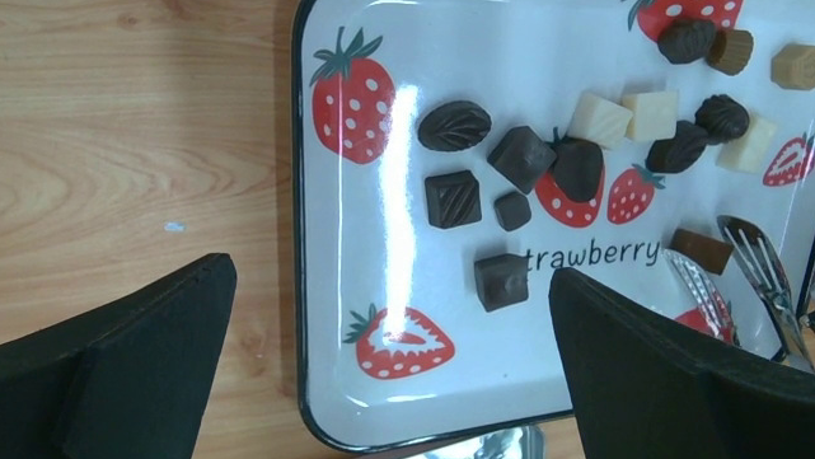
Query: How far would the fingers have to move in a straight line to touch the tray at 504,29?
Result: 17.4 centimeters
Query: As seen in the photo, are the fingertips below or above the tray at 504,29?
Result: below
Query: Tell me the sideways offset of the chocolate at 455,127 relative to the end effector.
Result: right by 3.0 centimeters
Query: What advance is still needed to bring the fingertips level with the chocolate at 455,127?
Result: 12.3 centimeters
